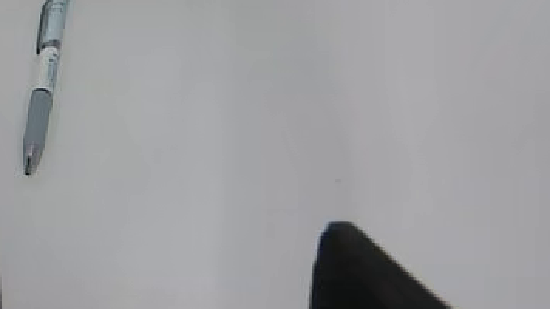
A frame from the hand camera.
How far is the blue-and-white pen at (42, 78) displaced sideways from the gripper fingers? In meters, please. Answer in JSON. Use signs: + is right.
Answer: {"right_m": -0.060}
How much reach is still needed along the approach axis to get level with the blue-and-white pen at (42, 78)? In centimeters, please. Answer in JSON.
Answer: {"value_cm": 30.4}
